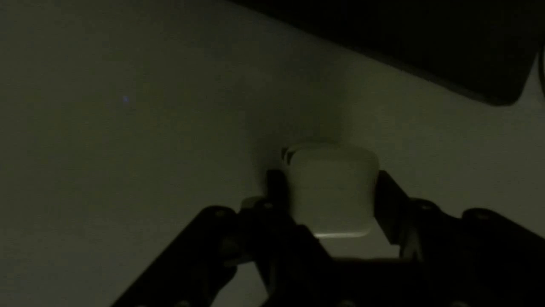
The spot at pixel (22, 18) from the white plug near (333, 192), distance in centimetres? A rough figure will do. Return JSON.
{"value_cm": 16}
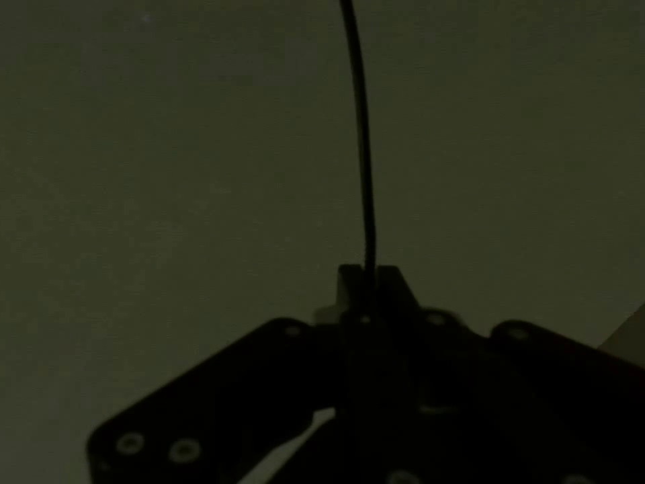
The spot at pixel (10, 214) from the spot at pixel (592, 79), distance in centimetres? A rough figure will do. Return JSON.
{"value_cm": 27}
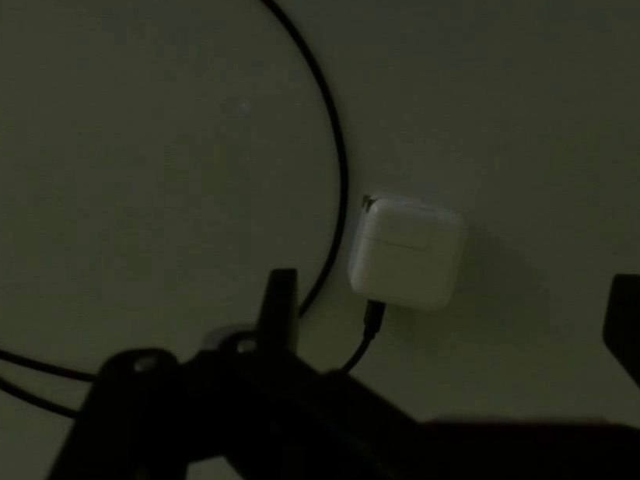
The white plug near (407, 252) from the spot at pixel (271, 245), distance in centimetres? A rough figure will do. Return JSON.
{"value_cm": 7}
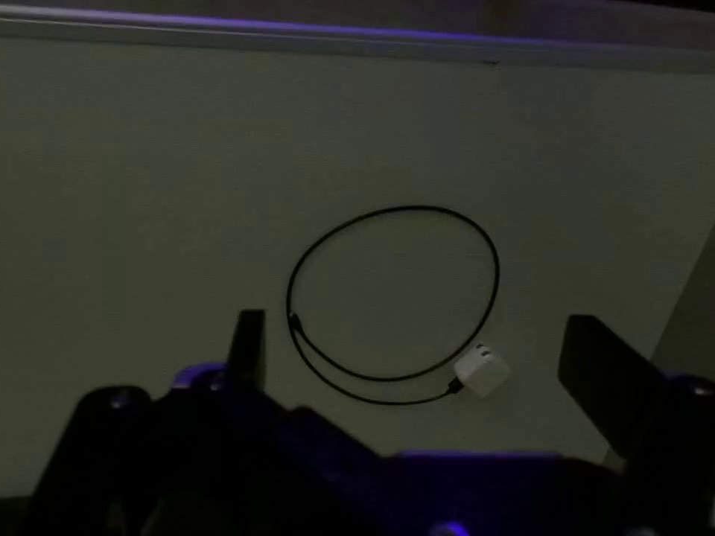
The white plug near (482, 370) from the pale board near (102, 193), distance in centimetres? A rough figure will do. Return JSON.
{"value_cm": 41}
